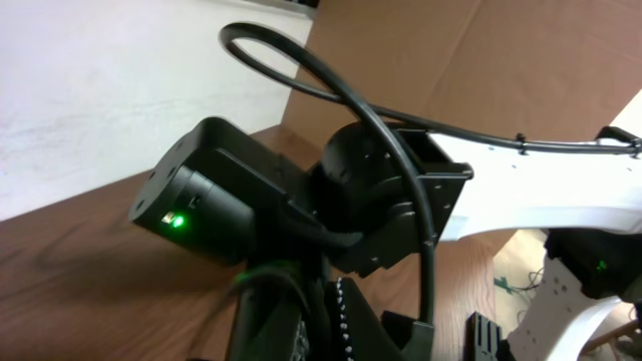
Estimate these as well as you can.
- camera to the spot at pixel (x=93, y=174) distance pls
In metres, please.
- Roughly 0.59m.
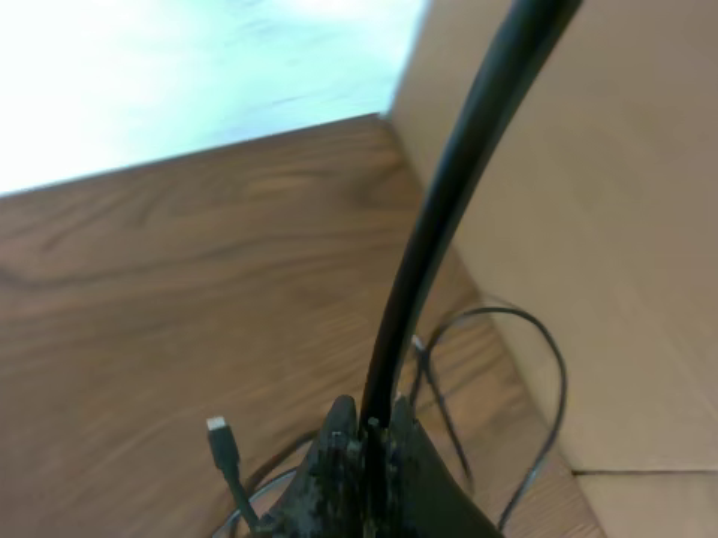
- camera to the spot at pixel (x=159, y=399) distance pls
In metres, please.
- Roughly 0.38m.
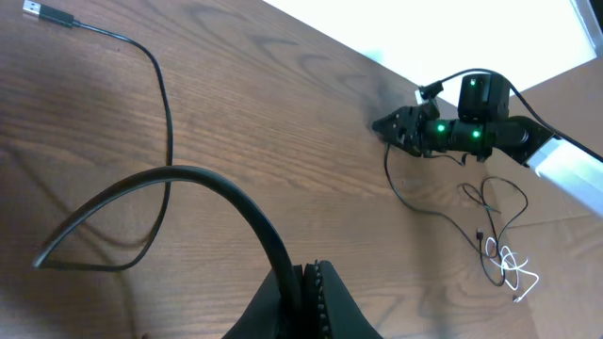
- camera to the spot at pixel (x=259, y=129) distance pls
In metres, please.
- Roughly 0.46m.
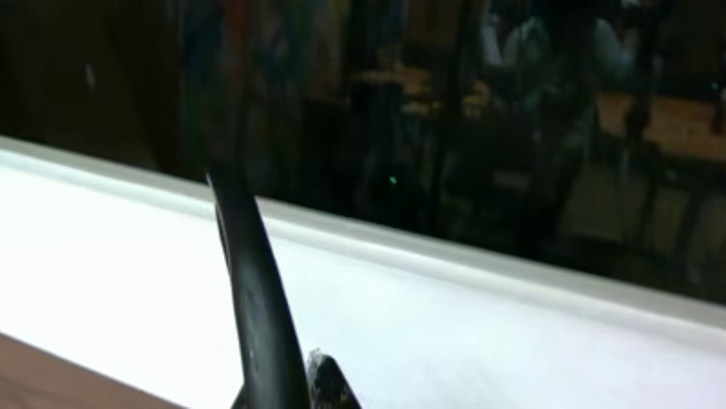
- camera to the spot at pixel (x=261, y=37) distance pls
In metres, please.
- Roughly 0.74m.
